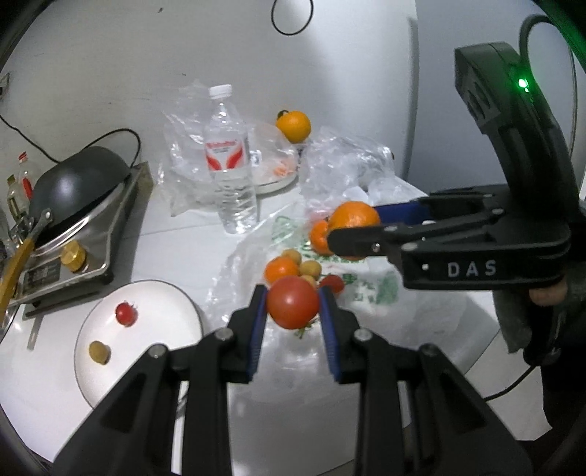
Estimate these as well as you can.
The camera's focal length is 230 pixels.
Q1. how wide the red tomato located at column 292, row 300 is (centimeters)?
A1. 2.6 cm

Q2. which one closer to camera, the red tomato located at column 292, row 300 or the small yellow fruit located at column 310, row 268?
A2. the red tomato

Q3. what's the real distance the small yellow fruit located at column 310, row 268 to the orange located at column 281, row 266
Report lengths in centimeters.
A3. 3.5 cm

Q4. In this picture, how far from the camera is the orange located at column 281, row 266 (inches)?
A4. 9.8 in

